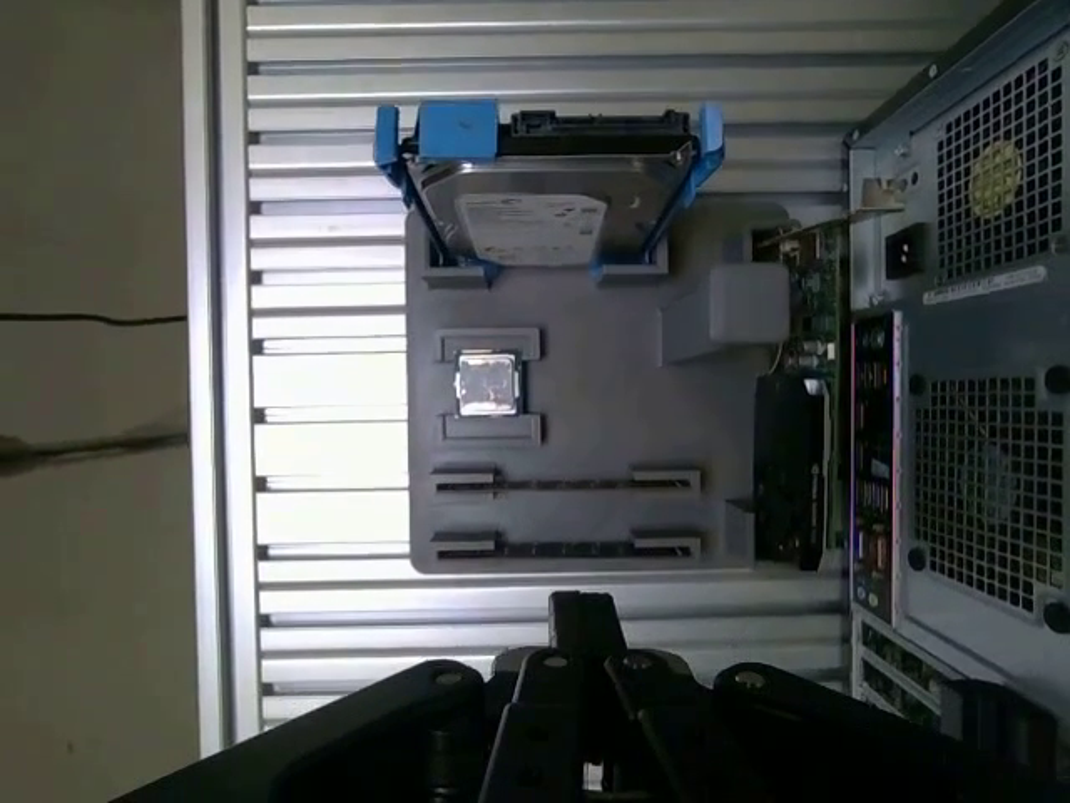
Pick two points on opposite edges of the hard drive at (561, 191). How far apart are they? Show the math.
True size ≈ 11.0 cm
Endpoints: (403, 191), (696, 191)
Size in pixels = 696 - 403 = 293 px
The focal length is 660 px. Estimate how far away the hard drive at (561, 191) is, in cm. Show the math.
Distance = focal length × true size / size in pixels = 660 × 11.0 / 293 = 24.8 cm
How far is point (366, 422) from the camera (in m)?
0.376
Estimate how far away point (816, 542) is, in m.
0.300
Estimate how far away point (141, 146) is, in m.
1.181
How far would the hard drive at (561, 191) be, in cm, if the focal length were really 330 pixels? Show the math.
Distance = focal length × true size / size in pixels = 330 × 11.0 / 293 = 12.4 cm
